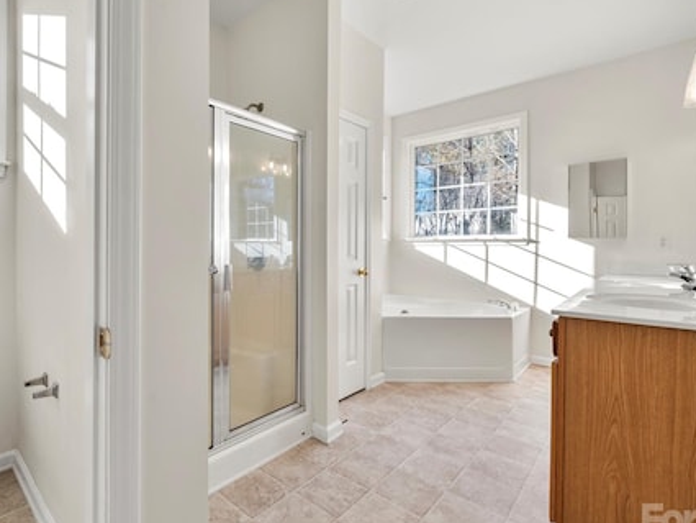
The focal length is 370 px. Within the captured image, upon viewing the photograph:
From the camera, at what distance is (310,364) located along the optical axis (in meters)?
2.27

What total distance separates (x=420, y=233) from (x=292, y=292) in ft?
9.00

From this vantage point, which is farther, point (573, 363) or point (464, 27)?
point (464, 27)

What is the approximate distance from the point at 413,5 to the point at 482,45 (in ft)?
2.80

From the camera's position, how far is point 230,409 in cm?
188

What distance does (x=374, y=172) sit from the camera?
3.01 meters

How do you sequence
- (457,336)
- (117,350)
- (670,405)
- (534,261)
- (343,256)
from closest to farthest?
(117,350), (670,405), (343,256), (457,336), (534,261)

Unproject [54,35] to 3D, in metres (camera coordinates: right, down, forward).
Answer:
(-1.09, -0.84, 1.18)

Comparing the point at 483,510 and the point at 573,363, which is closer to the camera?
the point at 573,363

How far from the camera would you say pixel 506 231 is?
164 inches

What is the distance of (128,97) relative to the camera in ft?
2.44

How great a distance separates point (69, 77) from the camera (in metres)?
1.07

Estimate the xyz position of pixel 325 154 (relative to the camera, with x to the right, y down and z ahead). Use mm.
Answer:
(-164, -633, 2192)

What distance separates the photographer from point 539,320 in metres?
3.92

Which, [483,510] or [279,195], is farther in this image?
[279,195]

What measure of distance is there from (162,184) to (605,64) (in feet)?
13.5

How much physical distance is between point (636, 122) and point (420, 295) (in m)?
2.44

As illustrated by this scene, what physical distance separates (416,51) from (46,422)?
11.4ft

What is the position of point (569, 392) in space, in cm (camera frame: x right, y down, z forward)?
(74, 45, 146)

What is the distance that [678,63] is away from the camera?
11.0 ft

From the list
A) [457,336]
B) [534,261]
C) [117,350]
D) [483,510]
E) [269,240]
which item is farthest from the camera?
[534,261]

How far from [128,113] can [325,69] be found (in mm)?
1640

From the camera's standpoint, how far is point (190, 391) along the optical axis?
879 mm
